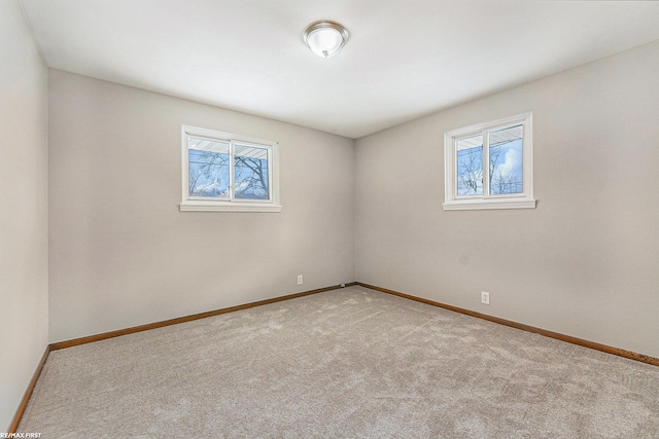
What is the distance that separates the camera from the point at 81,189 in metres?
2.60

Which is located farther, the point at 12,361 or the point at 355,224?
the point at 355,224

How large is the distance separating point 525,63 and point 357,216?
2.90m

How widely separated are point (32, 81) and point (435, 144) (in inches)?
149

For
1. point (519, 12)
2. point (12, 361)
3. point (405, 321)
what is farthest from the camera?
point (405, 321)

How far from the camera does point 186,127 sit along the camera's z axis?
3.21 m

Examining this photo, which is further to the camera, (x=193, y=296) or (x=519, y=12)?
(x=193, y=296)

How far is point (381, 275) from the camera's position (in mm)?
4391

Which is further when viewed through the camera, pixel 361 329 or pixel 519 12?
pixel 361 329

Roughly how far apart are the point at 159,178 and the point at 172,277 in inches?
41.2

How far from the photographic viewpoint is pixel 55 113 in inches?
98.0

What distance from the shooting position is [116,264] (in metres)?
2.76

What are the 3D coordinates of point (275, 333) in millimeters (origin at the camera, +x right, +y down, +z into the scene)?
(-526, 1112, 2826)

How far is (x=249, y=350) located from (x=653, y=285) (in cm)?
321

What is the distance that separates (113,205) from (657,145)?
15.0 ft

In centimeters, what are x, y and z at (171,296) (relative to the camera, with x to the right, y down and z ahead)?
(-167, 82, 308)

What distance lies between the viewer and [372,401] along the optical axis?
5.79 feet

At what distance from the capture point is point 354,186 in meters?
4.82

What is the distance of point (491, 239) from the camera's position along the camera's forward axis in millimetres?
3133

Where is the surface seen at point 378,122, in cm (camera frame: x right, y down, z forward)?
(67, -134, 401)

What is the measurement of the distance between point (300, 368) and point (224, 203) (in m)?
2.14

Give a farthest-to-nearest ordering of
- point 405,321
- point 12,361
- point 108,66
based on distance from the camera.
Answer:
point 405,321 > point 108,66 > point 12,361

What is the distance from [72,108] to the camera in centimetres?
257
